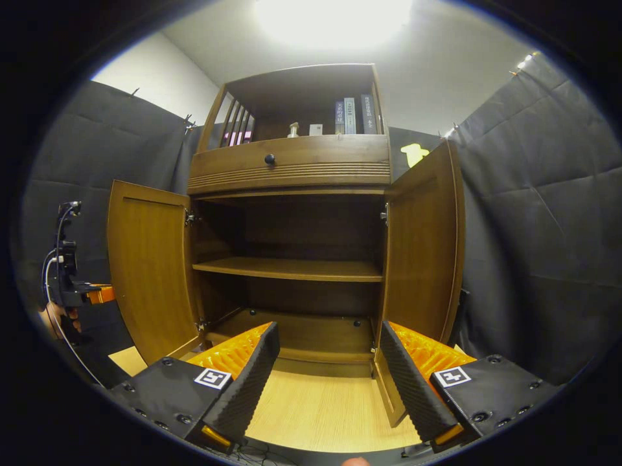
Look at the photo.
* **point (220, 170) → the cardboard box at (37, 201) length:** cardboard box not found
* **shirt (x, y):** not in view
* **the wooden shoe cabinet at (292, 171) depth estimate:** 46.7 centimeters
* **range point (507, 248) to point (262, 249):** 102.8 centimeters
